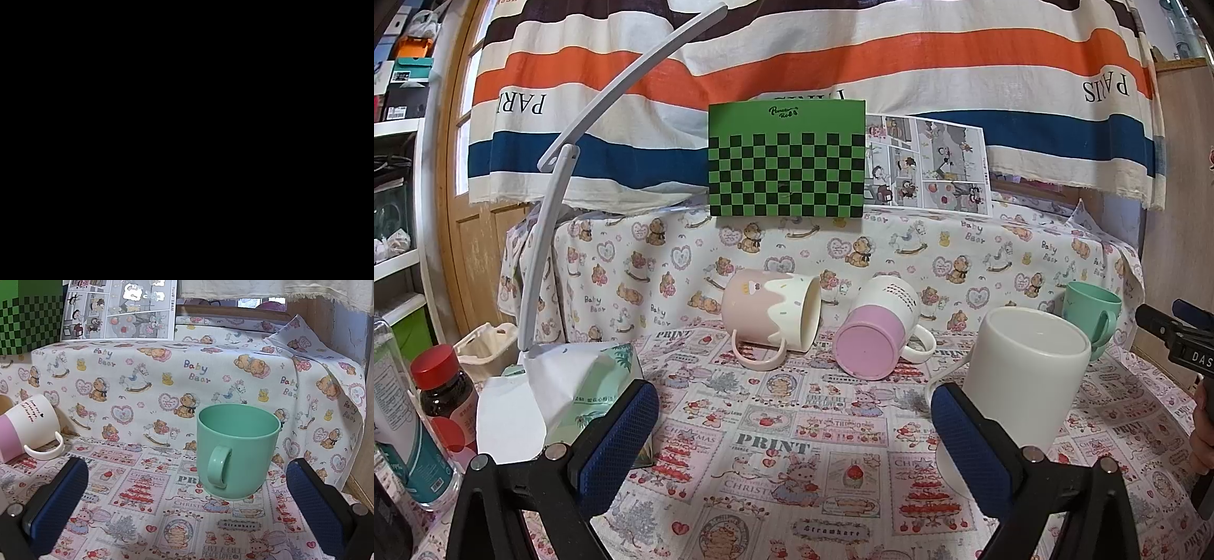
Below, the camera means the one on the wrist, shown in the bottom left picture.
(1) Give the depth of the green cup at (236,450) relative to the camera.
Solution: approximately 20.9 centimeters
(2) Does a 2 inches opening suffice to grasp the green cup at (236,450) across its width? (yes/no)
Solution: no
